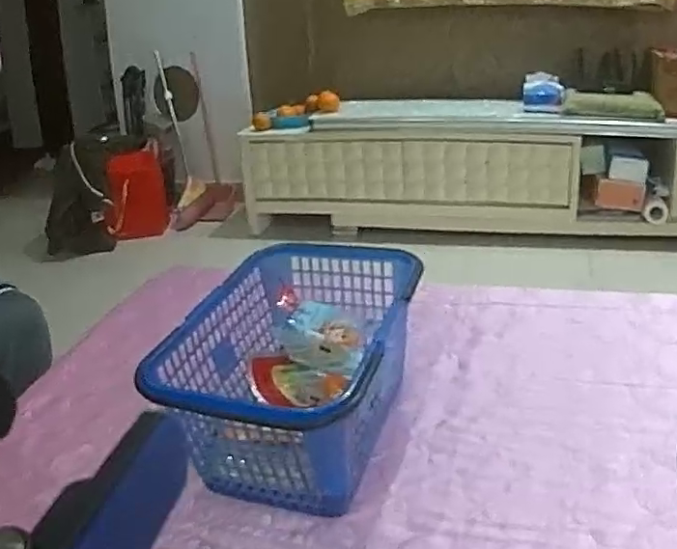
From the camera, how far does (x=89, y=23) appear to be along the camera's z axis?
3075 mm

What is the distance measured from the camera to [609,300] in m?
0.67

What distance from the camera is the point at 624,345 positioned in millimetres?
586

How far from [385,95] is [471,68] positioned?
1.096 ft

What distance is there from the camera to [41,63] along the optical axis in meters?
3.24

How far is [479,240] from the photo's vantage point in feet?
6.12

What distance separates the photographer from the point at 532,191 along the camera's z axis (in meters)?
1.75

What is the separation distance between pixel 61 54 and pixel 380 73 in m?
2.27

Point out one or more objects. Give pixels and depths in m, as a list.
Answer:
- blue plastic basket [198,355]: 0.489 m
- pink quilted tablecloth [623,461]: 0.437 m

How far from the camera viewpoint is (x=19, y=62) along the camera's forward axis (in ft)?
10.70

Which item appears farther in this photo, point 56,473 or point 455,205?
point 455,205

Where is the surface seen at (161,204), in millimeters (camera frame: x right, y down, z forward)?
(-680, -260, 2180)

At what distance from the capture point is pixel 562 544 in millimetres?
375

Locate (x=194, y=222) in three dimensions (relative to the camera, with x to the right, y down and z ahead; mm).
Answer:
(-565, -197, 2256)

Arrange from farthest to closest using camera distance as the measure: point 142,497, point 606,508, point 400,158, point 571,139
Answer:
point 400,158
point 571,139
point 606,508
point 142,497

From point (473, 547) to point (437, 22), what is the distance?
6.180 ft

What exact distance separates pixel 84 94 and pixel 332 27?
2.00 metres

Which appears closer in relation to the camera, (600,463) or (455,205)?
(600,463)
